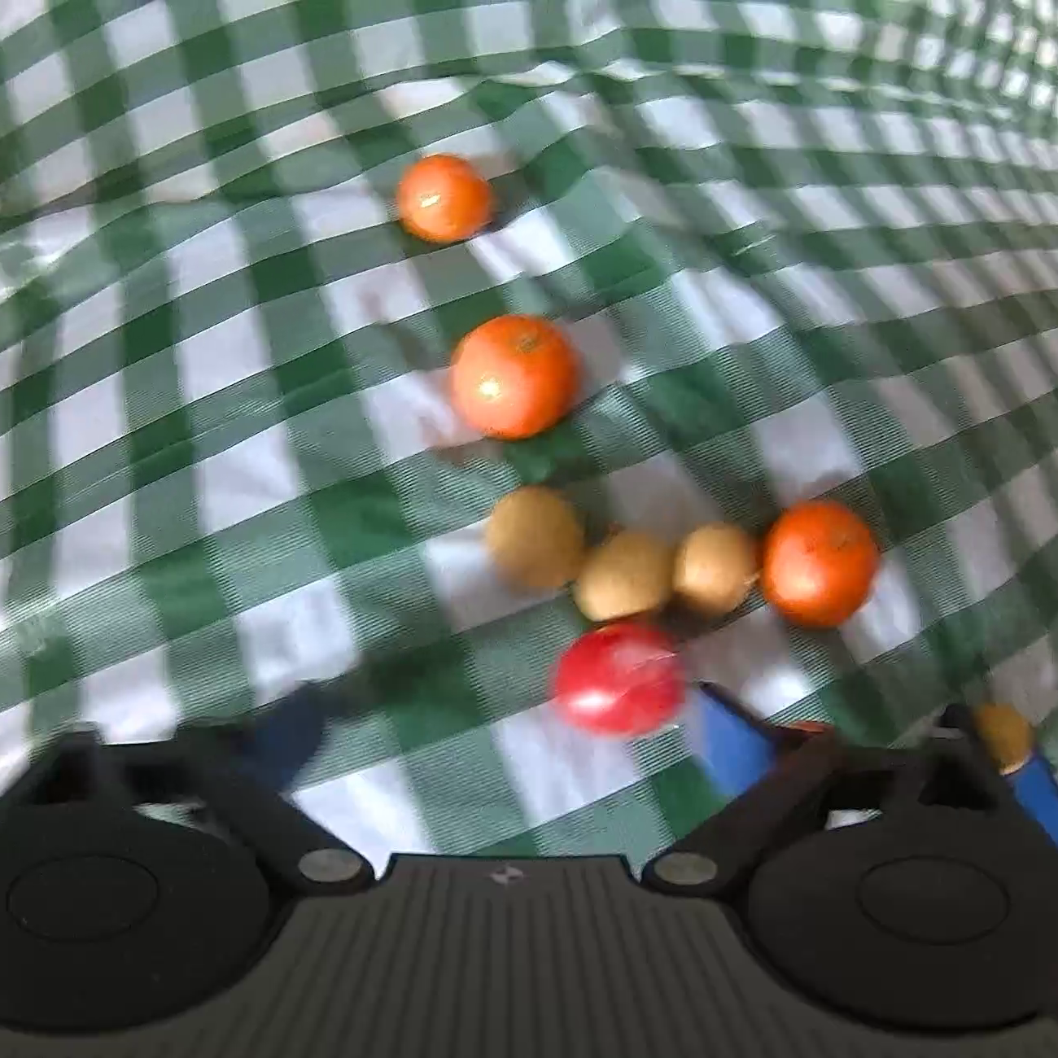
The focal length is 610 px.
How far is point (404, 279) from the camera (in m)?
0.21
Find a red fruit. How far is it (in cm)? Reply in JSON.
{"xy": [617, 681], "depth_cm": 14.5}
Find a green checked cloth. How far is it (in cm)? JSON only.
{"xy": [183, 472], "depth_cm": 18.0}
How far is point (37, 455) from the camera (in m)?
0.18
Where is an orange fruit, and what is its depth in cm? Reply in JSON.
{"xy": [513, 369], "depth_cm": 16.8}
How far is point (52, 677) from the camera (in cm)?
15.3
